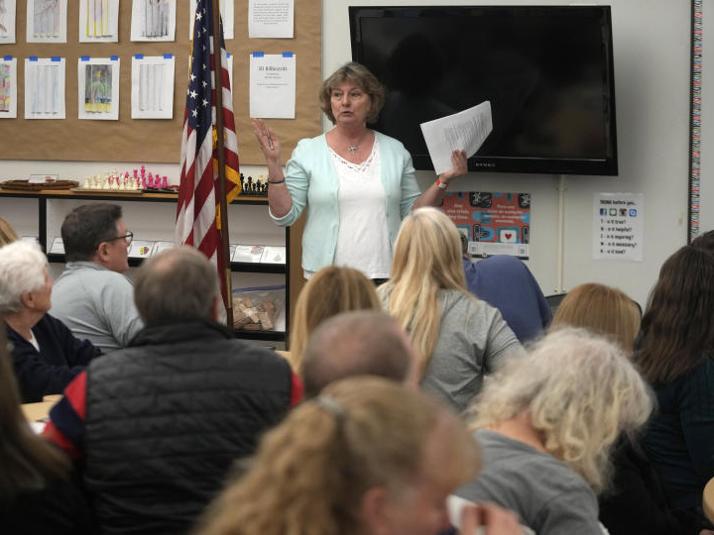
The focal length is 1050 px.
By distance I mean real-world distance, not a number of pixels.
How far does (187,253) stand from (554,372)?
0.95 meters

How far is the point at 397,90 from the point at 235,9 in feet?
4.07

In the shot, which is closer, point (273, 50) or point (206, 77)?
point (206, 77)

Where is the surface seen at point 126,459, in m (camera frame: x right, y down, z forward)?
(-0.50, 0.42, 2.28)

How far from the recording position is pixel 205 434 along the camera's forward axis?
2283mm

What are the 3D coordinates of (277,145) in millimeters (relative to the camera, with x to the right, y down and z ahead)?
(-392, -601, 5148)

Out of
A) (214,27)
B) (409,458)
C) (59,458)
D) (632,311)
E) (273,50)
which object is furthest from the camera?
(273,50)

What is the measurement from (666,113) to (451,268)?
9.54 feet

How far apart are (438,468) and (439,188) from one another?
430 centimetres

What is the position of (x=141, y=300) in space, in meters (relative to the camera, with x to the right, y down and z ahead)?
(-0.52, 0.08, 2.50)

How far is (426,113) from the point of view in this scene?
19.3ft

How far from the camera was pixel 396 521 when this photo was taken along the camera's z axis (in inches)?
51.5

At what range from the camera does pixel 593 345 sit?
230 centimetres

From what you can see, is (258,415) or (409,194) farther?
(409,194)

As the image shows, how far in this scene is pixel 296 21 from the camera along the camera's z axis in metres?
6.33

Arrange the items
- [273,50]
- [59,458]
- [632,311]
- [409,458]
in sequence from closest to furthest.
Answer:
[409,458] → [59,458] → [632,311] → [273,50]

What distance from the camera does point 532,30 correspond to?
18.6 feet

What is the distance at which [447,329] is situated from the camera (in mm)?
3280

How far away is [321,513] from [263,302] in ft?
16.9

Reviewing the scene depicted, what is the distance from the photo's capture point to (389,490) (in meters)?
1.29

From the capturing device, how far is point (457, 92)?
584 centimetres

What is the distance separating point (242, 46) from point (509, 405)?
461cm

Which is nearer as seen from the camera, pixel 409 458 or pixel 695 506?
pixel 409 458
